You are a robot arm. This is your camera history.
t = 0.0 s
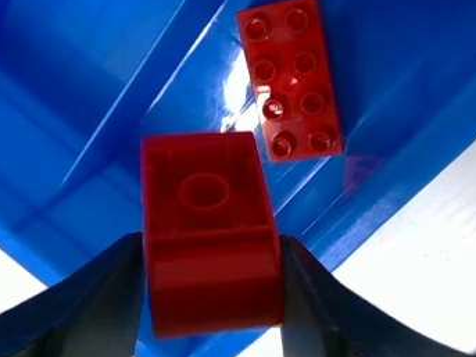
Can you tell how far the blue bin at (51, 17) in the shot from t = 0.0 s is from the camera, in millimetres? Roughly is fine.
The depth is 254 mm.
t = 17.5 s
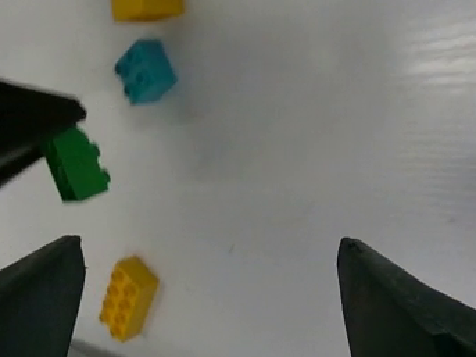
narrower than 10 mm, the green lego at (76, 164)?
No.
